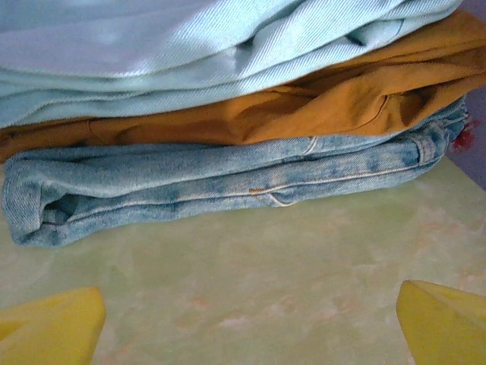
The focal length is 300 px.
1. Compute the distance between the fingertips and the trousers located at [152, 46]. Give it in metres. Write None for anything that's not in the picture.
Roughly 0.134m.
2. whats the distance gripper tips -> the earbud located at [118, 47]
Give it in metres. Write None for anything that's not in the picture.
None
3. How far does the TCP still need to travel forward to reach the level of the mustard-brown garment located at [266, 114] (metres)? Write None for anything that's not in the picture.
Roughly 0.119m.
